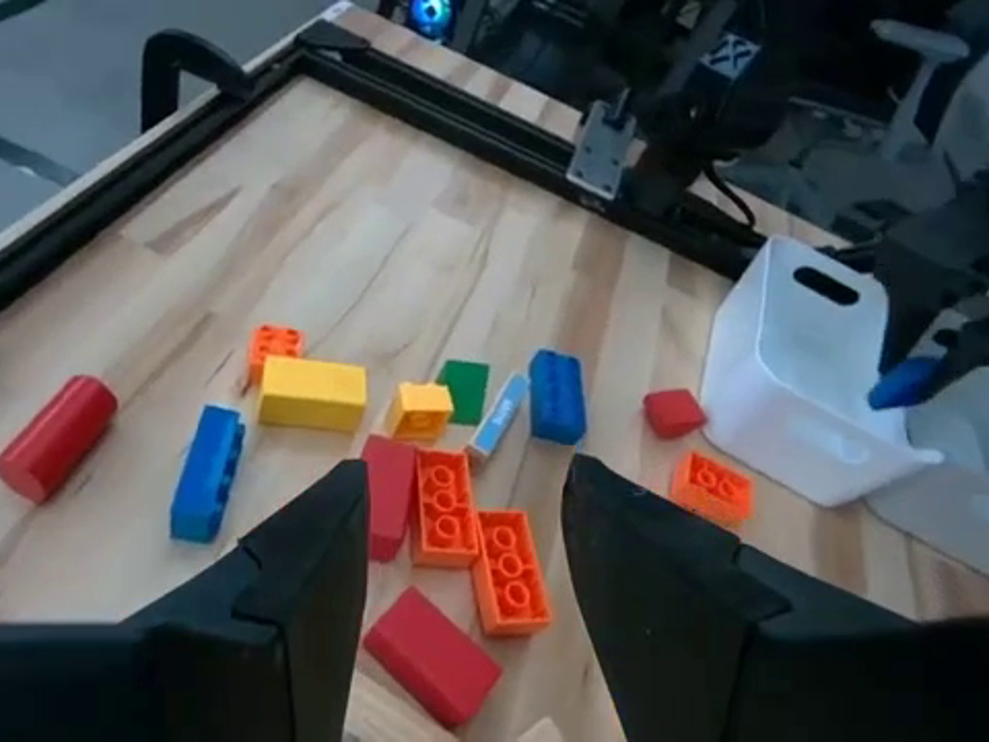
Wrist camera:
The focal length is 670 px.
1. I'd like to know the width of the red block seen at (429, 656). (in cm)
About 3.8 centimetres.
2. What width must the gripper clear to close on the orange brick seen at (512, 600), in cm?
Maybe 3.8 centimetres.
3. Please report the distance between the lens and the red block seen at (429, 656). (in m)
The red block seen at (429, 656) sits about 0.313 metres away.
